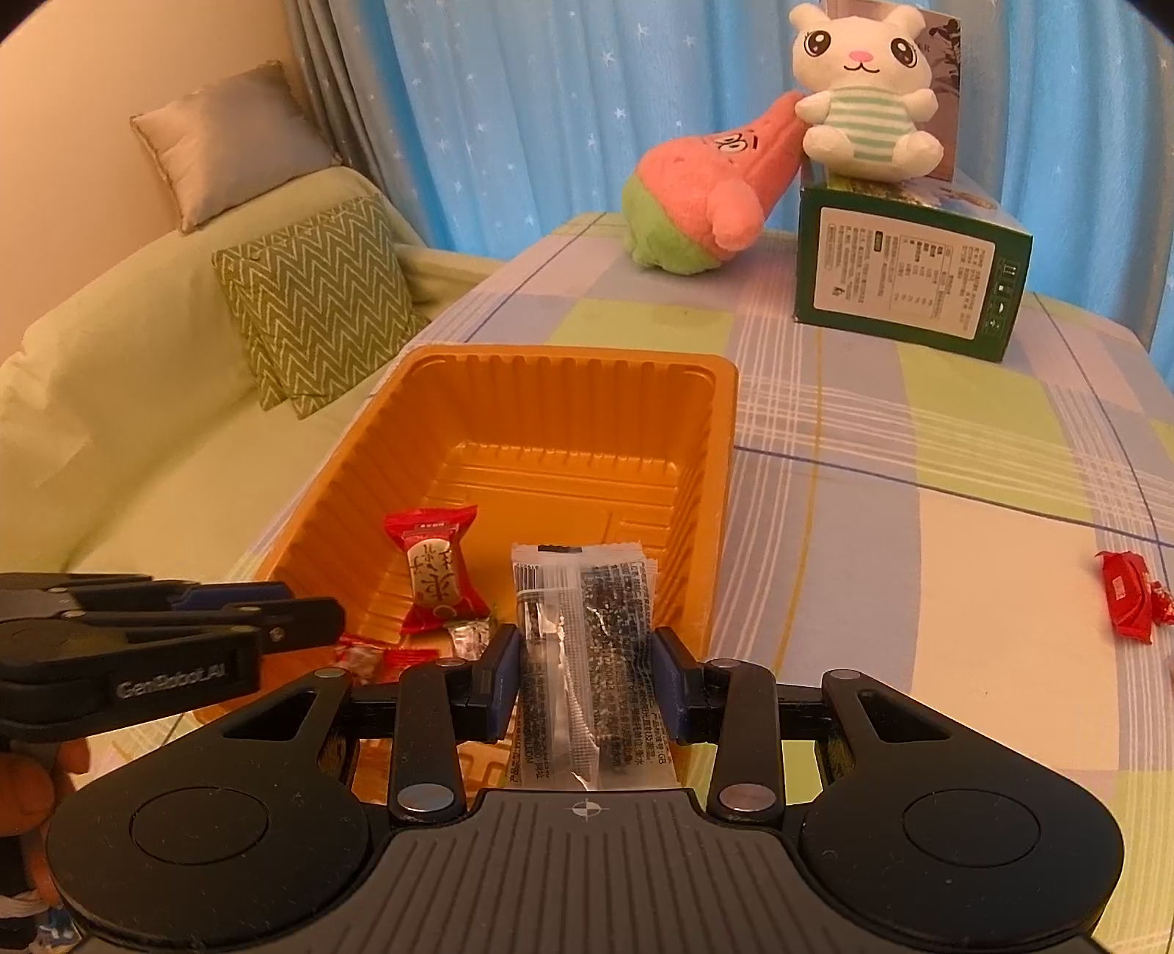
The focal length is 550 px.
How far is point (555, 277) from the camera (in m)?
0.543
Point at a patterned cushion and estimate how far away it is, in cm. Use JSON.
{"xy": [320, 299], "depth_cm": 97.4}
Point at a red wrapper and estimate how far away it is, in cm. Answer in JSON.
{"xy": [425, 534], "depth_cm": 26.9}
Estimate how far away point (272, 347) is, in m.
0.966
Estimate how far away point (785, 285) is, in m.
0.483
